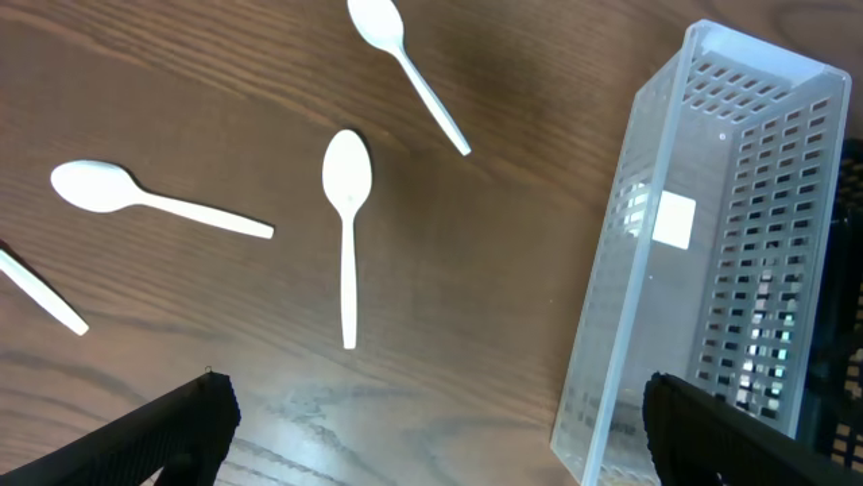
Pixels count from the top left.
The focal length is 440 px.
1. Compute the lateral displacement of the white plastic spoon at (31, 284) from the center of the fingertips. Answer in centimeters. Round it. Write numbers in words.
left by twenty-nine centimetres
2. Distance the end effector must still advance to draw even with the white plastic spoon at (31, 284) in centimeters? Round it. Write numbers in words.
twenty centimetres
